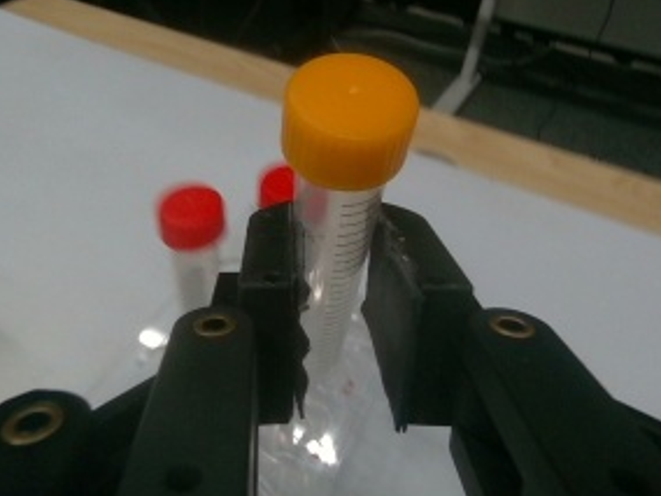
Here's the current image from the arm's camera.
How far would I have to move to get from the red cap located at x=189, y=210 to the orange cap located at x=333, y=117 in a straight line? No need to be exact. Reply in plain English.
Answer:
About 9 centimeters.
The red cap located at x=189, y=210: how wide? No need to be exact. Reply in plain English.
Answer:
About 2 centimeters.
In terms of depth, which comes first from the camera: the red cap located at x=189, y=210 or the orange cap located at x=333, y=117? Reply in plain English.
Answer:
The orange cap, I think.
